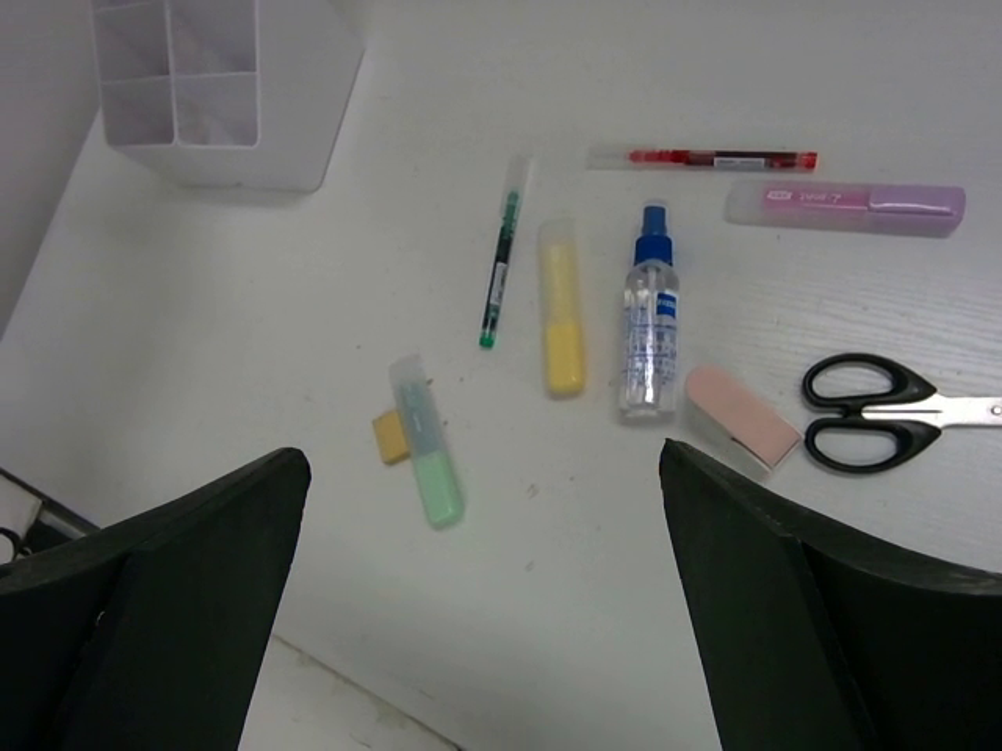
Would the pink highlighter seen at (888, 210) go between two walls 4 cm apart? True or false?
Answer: True.
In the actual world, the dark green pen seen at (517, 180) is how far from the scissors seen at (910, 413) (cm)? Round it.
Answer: Approximately 29 cm.
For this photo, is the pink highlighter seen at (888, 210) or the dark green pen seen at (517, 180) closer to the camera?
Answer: That's the pink highlighter.
